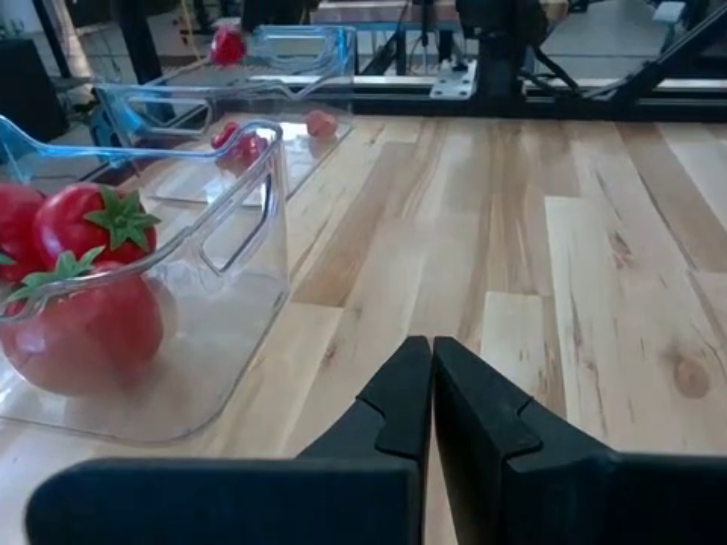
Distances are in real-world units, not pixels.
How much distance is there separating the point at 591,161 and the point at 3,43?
3680mm

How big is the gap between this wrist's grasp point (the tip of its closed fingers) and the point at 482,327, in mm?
189

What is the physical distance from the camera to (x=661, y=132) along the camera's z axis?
510 millimetres

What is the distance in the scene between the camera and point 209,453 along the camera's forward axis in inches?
9.19

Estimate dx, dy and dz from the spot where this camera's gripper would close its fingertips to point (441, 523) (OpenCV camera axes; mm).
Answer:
(16, 83, 89)

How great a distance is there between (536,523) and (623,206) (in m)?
0.40

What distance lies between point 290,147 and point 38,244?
0.923 ft

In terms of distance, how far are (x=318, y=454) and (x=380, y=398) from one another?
0.055ft

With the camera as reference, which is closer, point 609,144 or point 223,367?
point 223,367

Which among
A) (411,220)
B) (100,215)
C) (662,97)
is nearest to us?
(100,215)

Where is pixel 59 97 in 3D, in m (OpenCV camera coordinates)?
(-2.064, -1.191, 3.436)

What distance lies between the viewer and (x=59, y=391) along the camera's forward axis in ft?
0.82

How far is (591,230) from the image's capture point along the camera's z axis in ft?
1.20

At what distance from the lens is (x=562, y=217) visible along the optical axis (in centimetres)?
38.5

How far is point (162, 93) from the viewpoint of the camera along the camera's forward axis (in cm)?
44.3

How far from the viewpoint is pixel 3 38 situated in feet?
10.44

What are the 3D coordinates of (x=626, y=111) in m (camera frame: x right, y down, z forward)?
(0.300, -0.184, 0.542)

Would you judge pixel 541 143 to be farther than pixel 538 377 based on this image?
Yes

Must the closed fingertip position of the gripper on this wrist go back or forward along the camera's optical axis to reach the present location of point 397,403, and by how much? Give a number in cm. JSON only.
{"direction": "back", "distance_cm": 3.6}

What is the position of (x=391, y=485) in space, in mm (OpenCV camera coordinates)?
(2, 15, 35)

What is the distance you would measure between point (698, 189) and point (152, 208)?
0.48m

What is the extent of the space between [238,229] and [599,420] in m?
0.21

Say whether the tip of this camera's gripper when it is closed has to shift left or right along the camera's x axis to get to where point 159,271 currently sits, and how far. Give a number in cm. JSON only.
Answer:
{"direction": "left", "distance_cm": 9.8}

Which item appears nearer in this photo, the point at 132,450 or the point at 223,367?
the point at 132,450

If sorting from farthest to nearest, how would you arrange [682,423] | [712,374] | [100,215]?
1. [100,215]
2. [712,374]
3. [682,423]

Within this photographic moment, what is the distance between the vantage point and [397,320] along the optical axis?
300 millimetres

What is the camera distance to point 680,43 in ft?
1.63
